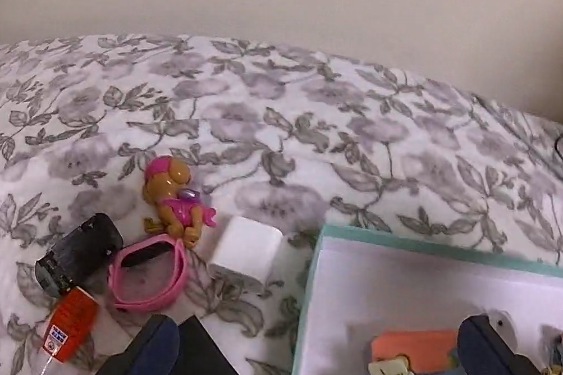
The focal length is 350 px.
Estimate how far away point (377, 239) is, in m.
0.25
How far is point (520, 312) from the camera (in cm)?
25.8
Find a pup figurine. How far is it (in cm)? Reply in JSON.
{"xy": [181, 211], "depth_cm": 24.5}
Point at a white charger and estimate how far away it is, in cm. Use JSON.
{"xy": [243, 255], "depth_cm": 22.9}
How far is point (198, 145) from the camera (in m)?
0.31
